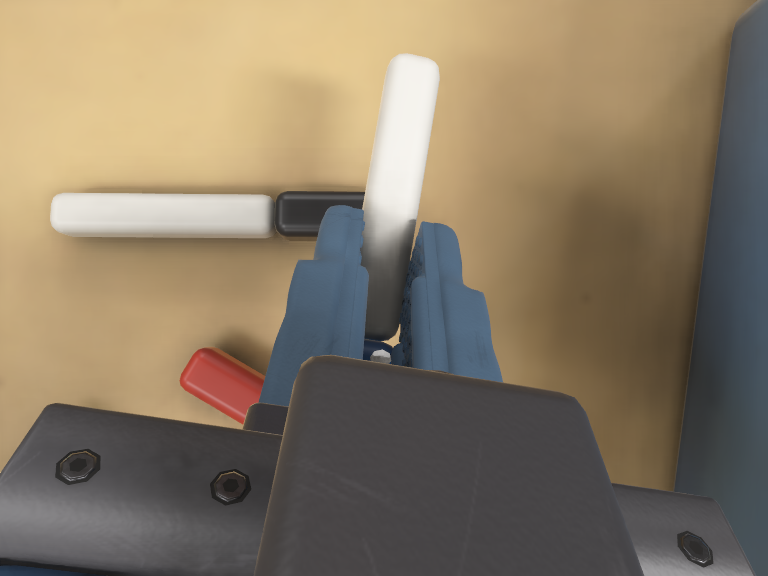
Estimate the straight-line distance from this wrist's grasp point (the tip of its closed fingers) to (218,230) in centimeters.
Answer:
7.9

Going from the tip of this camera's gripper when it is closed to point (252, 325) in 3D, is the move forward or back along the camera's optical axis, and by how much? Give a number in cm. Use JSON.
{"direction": "forward", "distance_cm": 5.9}

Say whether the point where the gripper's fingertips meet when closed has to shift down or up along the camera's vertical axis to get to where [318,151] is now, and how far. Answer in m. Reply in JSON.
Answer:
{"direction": "up", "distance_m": 0.047}

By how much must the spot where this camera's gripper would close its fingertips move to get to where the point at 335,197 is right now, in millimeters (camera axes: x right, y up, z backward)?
(-18, 25, -46)

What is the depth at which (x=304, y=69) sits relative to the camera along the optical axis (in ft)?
0.74

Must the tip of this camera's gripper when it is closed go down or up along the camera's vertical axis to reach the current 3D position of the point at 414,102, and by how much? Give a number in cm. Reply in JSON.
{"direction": "up", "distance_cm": 4.4}

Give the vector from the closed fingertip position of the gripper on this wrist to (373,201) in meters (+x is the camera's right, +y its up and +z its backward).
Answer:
(-0.003, 0.015, 0.004)

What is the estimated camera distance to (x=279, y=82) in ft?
0.74

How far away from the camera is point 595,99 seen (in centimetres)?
22.8

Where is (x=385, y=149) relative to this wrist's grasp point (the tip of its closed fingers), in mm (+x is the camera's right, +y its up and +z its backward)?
(1, 30, 3)

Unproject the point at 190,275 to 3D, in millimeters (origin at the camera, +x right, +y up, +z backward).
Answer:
(-78, 5, -218)

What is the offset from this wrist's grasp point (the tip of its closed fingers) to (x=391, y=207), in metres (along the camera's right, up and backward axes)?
(0.002, 0.013, 0.004)

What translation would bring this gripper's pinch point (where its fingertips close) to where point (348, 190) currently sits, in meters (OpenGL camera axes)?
(-0.014, 0.030, -0.064)

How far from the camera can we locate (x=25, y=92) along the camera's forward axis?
0.731 feet

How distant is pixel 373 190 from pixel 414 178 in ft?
0.04

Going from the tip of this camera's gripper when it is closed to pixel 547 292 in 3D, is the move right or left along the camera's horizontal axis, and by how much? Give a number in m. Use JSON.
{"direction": "right", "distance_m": 0.067}

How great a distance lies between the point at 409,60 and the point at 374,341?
0.08 m

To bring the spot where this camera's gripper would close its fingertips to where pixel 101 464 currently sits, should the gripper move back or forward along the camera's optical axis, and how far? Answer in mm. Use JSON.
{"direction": "back", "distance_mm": 93}

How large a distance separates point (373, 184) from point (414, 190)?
12 mm

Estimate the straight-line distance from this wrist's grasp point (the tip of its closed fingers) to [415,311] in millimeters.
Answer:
42
